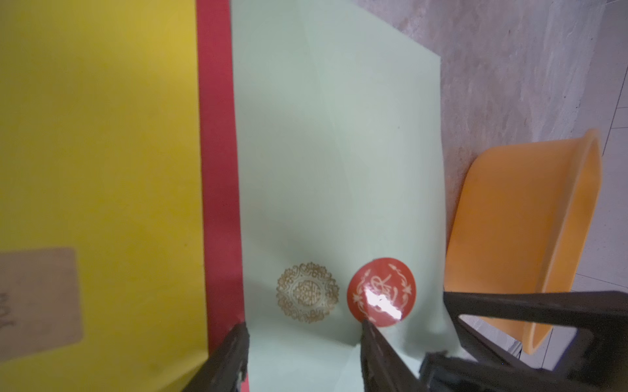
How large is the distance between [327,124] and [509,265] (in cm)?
15.0

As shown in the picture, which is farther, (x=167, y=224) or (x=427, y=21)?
(x=427, y=21)

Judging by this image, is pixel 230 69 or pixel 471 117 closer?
pixel 230 69

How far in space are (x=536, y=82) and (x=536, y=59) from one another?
25mm

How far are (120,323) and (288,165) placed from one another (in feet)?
0.242

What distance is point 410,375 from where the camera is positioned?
0.063 metres

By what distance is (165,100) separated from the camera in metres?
0.066

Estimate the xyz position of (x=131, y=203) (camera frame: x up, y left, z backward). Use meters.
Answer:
(0.000, 0.052, -0.065)

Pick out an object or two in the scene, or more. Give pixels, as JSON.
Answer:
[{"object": "red seal", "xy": [380, 293]}]

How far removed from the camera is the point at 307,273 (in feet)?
0.337

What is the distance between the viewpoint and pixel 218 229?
80 millimetres

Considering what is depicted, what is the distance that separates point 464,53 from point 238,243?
19.6 cm

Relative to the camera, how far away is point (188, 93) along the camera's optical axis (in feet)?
0.226

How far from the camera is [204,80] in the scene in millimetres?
70

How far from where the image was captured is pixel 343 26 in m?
0.092

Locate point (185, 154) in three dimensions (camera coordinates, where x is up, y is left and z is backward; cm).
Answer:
(1.5, 3.9, -7.1)

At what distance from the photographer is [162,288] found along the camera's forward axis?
7.3cm

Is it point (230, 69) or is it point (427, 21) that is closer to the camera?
point (230, 69)
